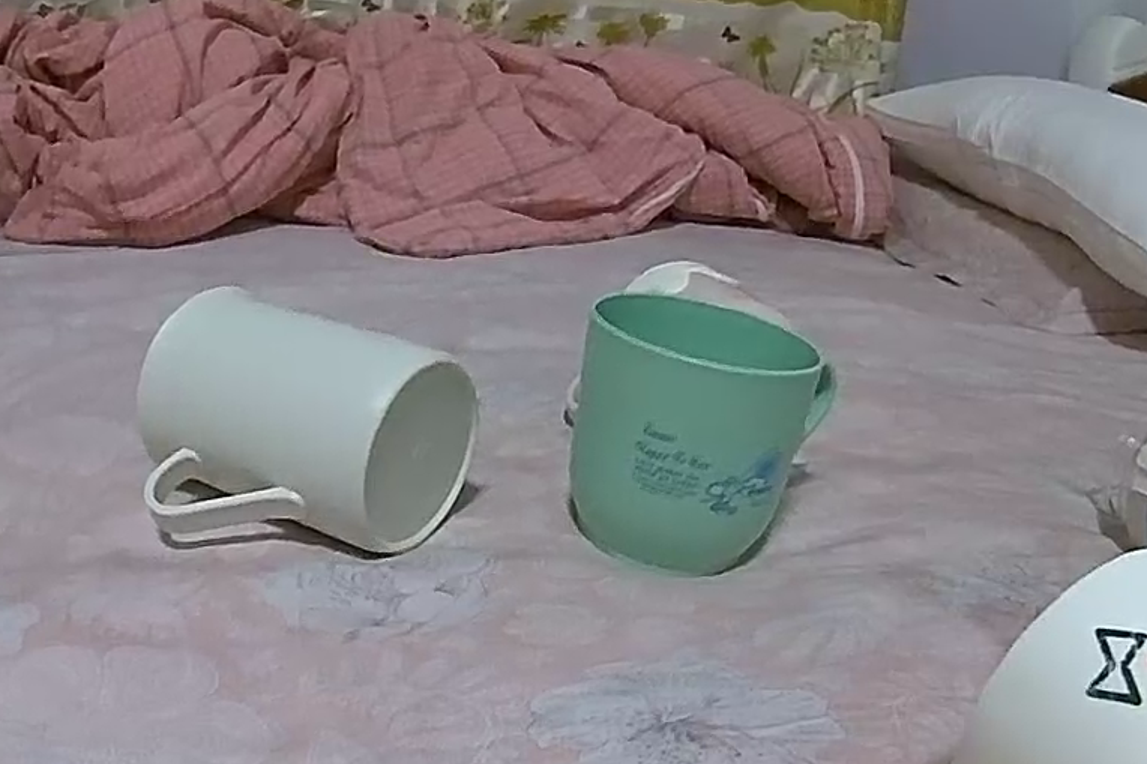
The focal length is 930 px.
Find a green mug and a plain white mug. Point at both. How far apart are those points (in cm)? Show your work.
Green mug: at (703, 401), depth ≈ 30.8 cm
Plain white mug: at (337, 428), depth ≈ 30.2 cm
Difference in the image plane ≈ 12.4 cm
Depth difference = 30.8 - 30.2 = 0.6 cm
Distance = sqrt(difference in the image plane^2 + depth difference^2) = sqrt(12.4^2 + 0.6^2) = 12.4 cm
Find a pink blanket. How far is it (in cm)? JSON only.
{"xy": [170, 122], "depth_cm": 88.6}
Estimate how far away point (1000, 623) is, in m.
0.30
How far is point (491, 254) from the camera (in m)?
0.87
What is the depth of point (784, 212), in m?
1.15
